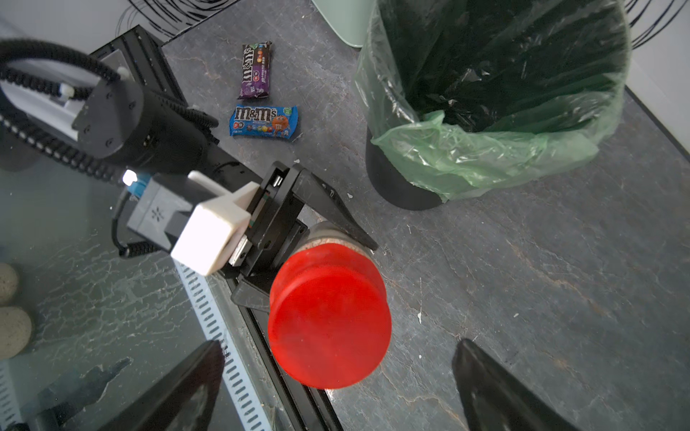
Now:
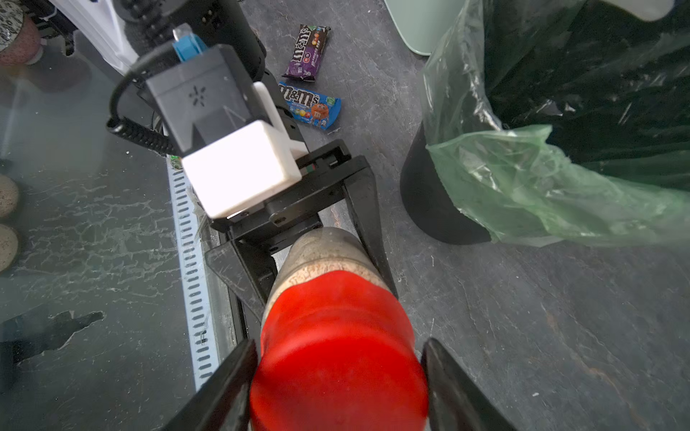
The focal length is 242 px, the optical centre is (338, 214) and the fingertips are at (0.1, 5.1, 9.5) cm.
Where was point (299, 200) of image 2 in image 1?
[270, 223]
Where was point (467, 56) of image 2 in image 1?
[378, 67]
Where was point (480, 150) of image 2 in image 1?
[405, 138]
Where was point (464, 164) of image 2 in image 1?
[399, 150]
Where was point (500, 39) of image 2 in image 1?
[410, 36]
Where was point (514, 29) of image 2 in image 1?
[418, 26]
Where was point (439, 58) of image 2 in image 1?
[361, 67]
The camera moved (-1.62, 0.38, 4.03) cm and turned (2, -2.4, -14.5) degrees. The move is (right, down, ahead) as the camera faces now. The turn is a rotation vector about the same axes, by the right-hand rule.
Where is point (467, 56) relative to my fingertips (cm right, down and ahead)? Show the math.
Same point in image 1: (378, 67)
Lens distortion: small
Corrected for the turn = (378, 67) rotated by (-2, 2.4, 14.5) degrees = (422, 92)
Parallax in x = 422 - 467 = -45 px
Pixels from centre = 422 - 338 = 84 px
Depth = (focal length * move right - pixels from centre * move ahead) / parallax = (242 * (-1.62) - 84 * 4.03) / (-45) = (-392.04 - 338.52) / (-45) = -730.56 / (-45) = 16.2 cm
Right of the camera: about 8.7 cm
Down from the camera: about -9.9 cm
From the fingertips = (right, down, depth) - fingertips = (8.7, -9.9, 16.2) - (0.1, 5.1, 9.5) = (8.6, -15.0, 6.7) cm
Is that point where the fingertips would close? no
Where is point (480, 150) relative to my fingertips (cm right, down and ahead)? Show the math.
Same point in image 1: (405, 138)
Lens distortion: small
Corrected for the turn = (405, 138) rotated by (-2, 2.4, 14.5) degrees = (431, 167)
Parallax in x = 431 - 480 = -49 px
Pixels from centre = 431 - 338 = 93 px
Depth = (focal length * move right - pixels from centre * move ahead) / parallax = (242 * (-1.62) - 93 * 4.03) / (-49) = (-392.04 - 374.79) / (-49) = -766.83 / (-49) = 15.6 cm
Right of the camera: about 9.2 cm
Down from the camera: about -3.9 cm
From the fingertips = (right, down, depth) - fingertips = (9.2, -3.9, 15.6) - (0.1, 5.1, 9.5) = (9.1, -9.0, 6.1) cm
Is that point where the fingertips would close? no
